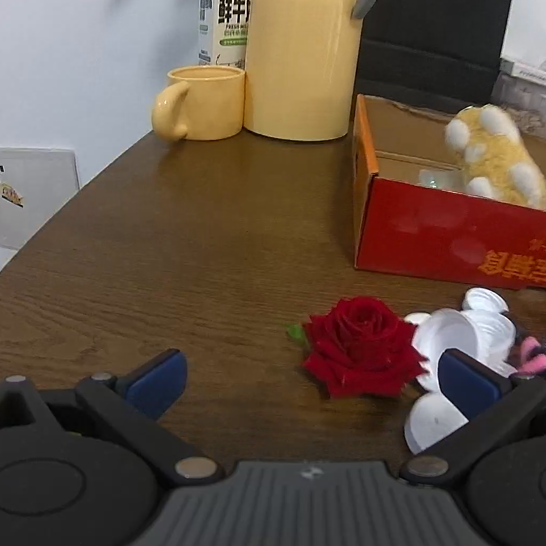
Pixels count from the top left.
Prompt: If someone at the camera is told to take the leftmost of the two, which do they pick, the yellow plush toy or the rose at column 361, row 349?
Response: the rose

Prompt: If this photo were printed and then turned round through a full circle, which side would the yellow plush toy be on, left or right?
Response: right

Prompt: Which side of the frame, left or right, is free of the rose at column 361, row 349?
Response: left

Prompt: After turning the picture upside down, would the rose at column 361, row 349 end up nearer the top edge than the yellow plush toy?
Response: yes

